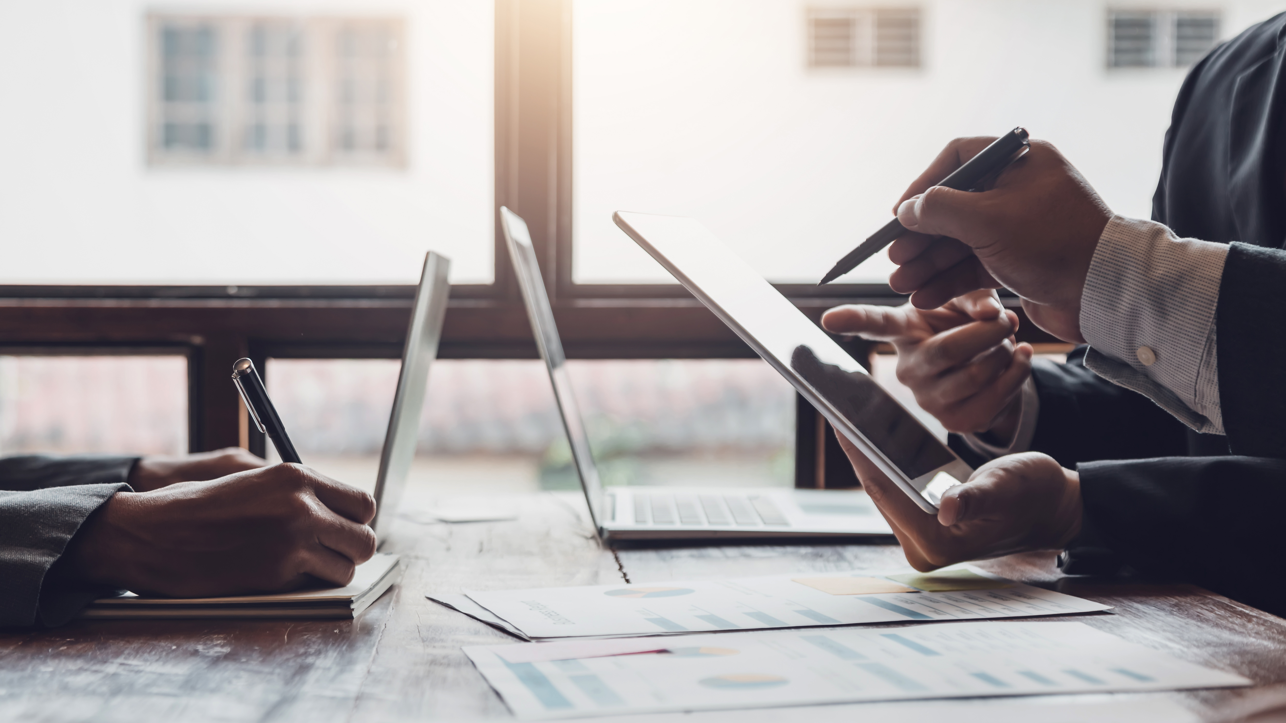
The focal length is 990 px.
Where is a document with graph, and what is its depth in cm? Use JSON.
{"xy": [764, 601], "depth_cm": 47.6}
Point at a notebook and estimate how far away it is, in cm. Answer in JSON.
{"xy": [262, 604], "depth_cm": 45.5}
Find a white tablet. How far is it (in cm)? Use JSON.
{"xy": [800, 355], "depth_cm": 49.9}
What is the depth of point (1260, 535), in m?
0.512
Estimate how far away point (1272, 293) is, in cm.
45.4
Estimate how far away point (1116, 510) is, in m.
0.532
